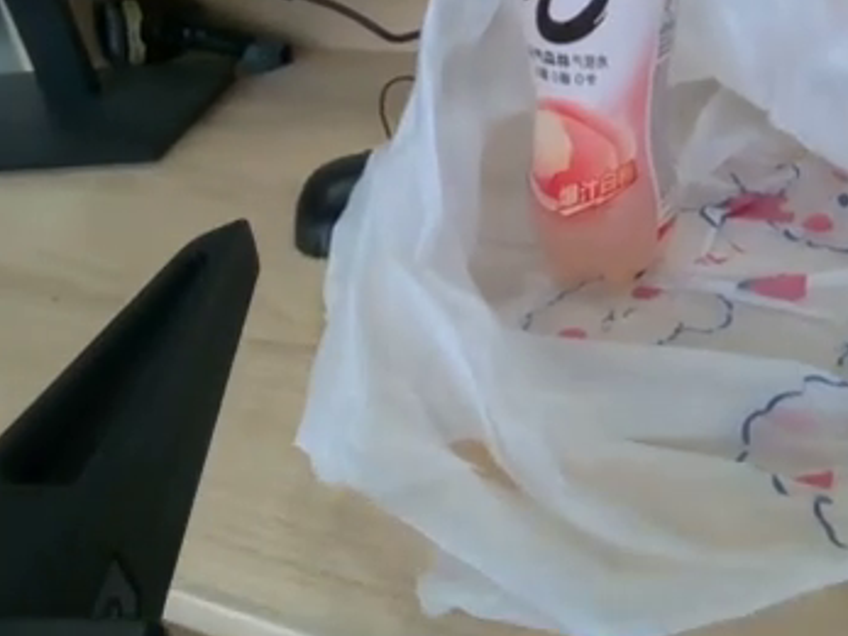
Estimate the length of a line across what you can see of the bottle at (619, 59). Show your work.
Real size ≈ 5.7 cm
Opposite edges: (529, 59), (668, 59)
Apparent size = 668 - 529 = 139 px
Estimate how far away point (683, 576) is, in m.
0.217
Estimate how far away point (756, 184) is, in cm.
44.8
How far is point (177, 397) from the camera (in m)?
0.090
